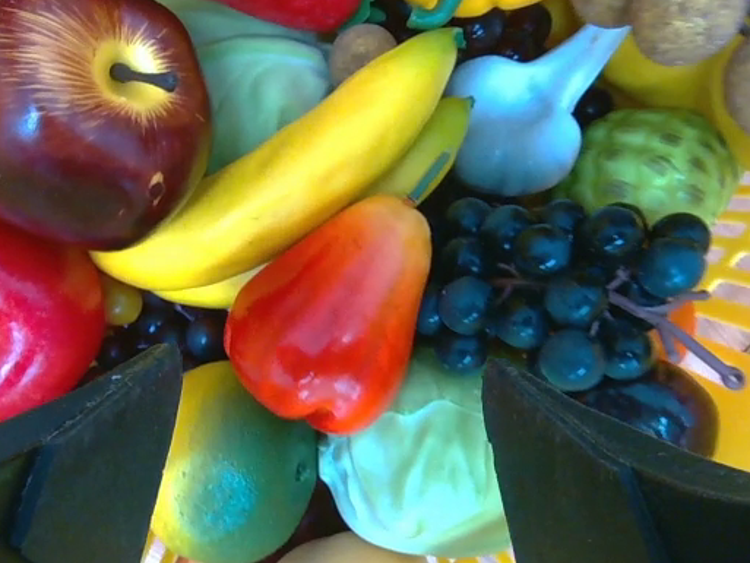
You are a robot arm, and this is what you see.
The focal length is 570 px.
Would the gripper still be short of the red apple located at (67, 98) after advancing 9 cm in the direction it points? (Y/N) N
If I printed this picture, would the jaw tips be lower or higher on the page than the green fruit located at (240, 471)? higher
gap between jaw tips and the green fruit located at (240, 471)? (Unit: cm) 6.9 cm
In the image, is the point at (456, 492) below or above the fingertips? below
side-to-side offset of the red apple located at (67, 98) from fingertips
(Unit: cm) 6.4 cm left
